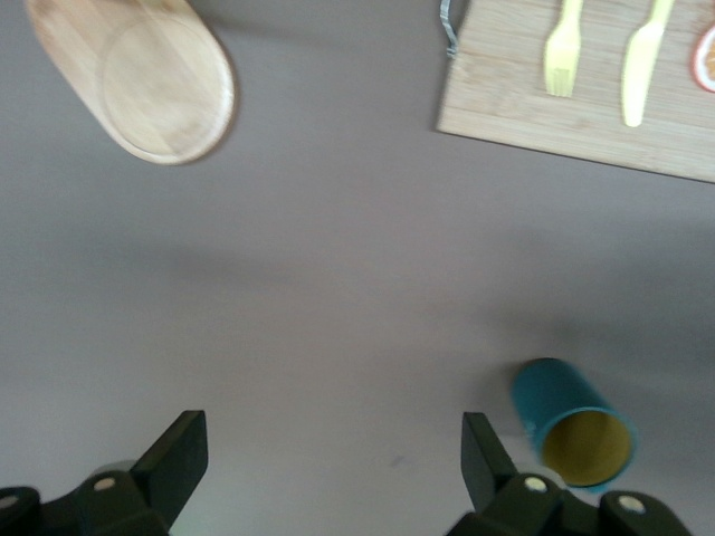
Q: distance between the spot at (177, 39) and the spot at (444, 41)?
(A) 9.4 inches
(B) 5.1 inches
(C) 2.7 inches
(D) 17.6 inches
Answer:
A
What's the range from the camera to the spot at (445, 219)?
(A) 29.3 inches
(B) 51.7 inches
(C) 9.4 inches
(D) 16.6 inches
Answer:
D
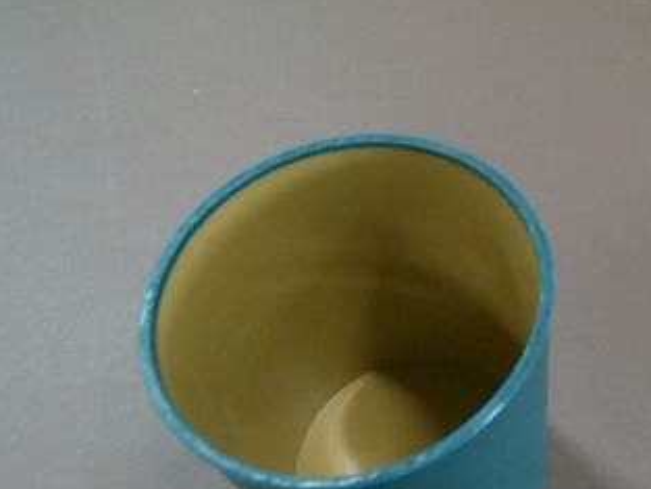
Q: distance between the spot at (408, 240) and the spot at (244, 394)?
(A) 2.3 inches
(B) 1.5 inches
Answer:
A
What's the range from the camera to the spot at (408, 240)?
(A) 14.7 inches
(B) 8.0 inches
Answer:
B
